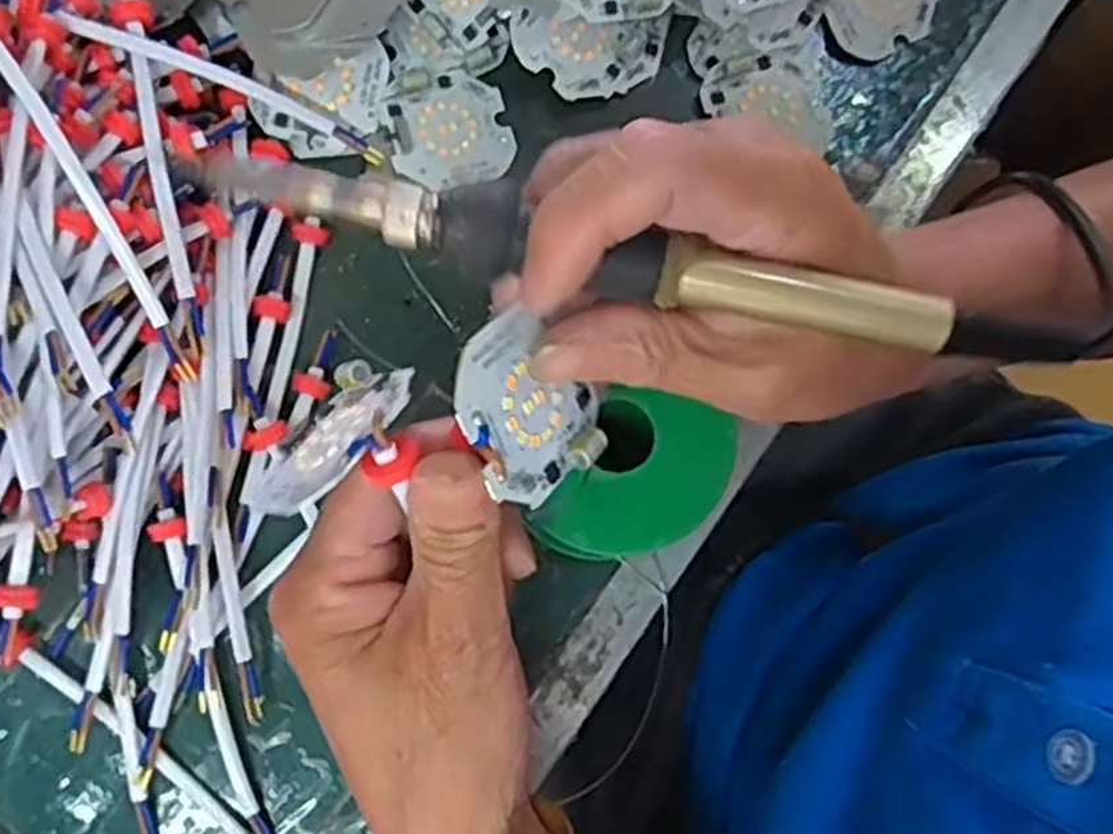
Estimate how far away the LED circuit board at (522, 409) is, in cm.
21.7
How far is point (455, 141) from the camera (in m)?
0.339
